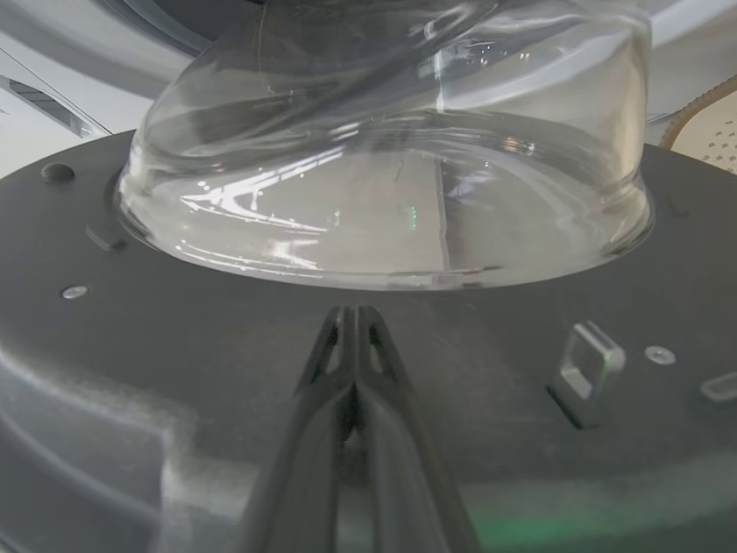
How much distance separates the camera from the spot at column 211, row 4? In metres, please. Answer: Its depth is about 0.285 m.
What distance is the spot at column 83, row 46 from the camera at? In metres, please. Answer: Maybe 0.289 m.
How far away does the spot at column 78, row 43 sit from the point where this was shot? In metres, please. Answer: I'd estimate 0.285 m.
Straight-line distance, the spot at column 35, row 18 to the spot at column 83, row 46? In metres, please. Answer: The distance is about 0.035 m.
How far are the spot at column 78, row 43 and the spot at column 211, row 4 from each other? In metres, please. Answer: Best guess: 0.095 m.
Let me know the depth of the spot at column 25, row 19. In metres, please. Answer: Estimated at 0.254 m.
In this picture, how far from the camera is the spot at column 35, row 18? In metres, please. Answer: Maybe 0.256 m.
